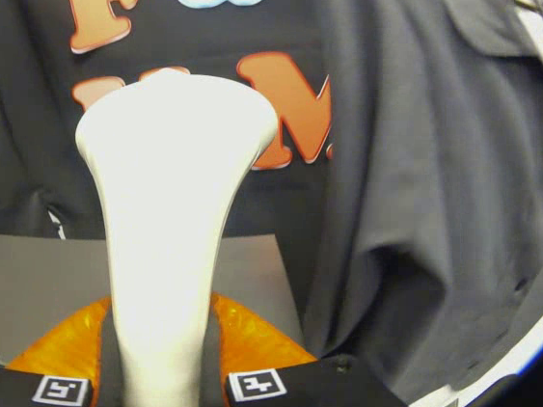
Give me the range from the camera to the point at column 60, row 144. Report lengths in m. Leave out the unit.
0.811

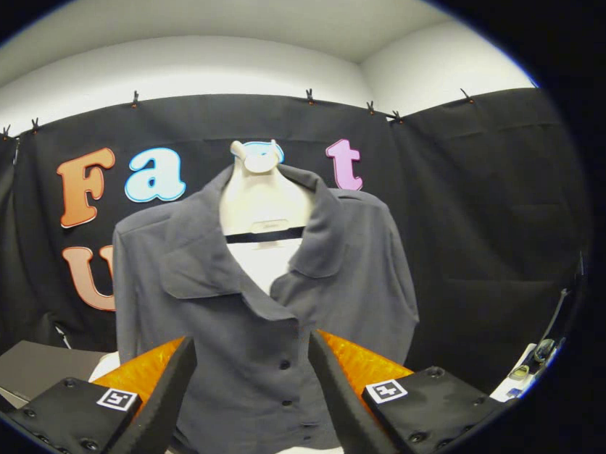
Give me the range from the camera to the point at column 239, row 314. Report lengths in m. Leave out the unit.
0.257

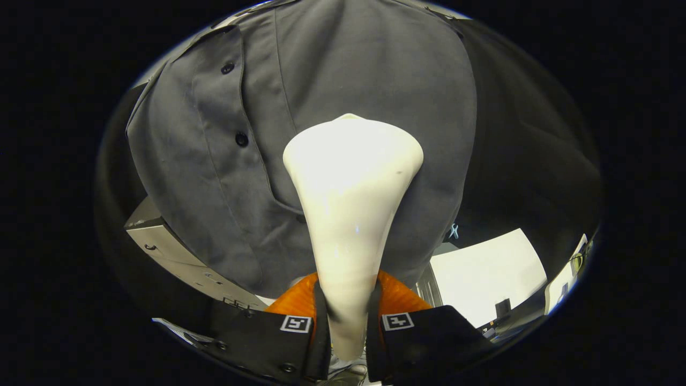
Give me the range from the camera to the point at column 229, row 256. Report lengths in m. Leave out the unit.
0.207

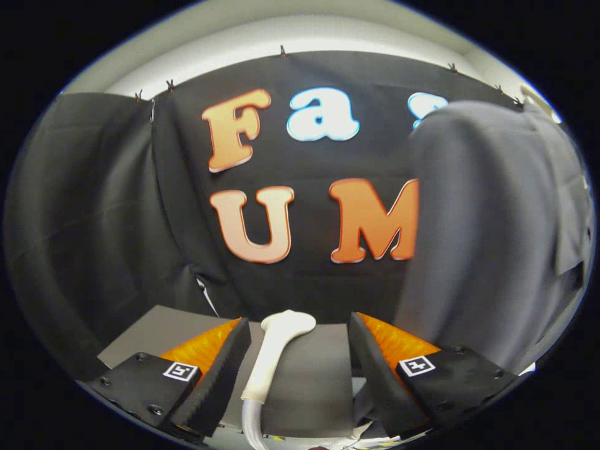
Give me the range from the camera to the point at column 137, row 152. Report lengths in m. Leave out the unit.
0.658

